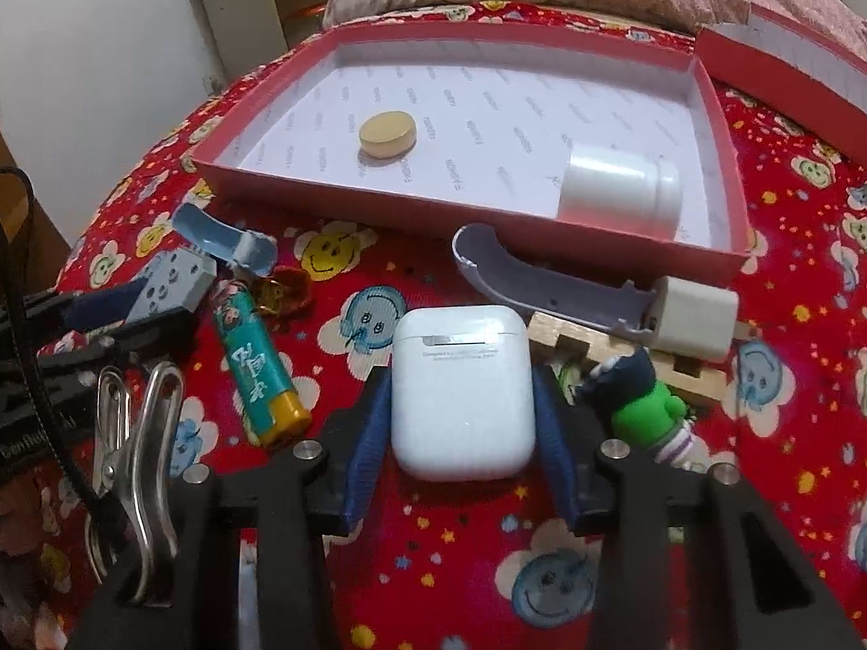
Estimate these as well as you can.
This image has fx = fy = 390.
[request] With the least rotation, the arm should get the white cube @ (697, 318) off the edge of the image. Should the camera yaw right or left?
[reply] left
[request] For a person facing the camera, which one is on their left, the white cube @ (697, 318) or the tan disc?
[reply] the white cube
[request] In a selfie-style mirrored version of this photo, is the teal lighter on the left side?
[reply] no
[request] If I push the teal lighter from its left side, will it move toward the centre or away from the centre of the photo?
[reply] toward the centre
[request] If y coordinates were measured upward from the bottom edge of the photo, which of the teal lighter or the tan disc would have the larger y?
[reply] the tan disc
